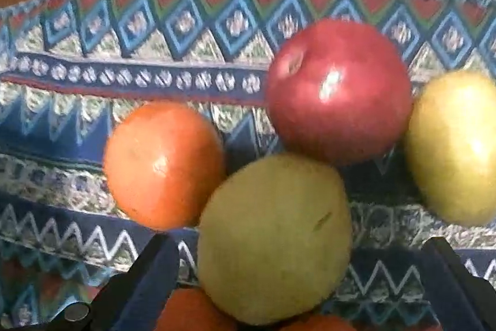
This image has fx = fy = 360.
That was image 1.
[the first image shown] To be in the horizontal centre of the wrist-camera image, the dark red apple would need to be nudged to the left.
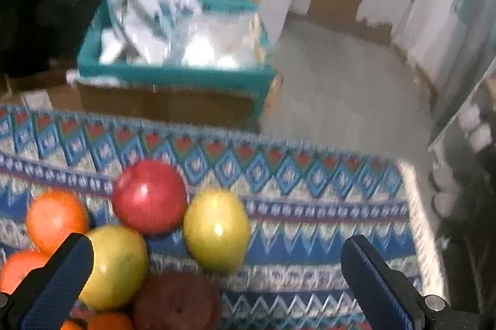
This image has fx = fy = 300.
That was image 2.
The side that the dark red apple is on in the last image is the left.
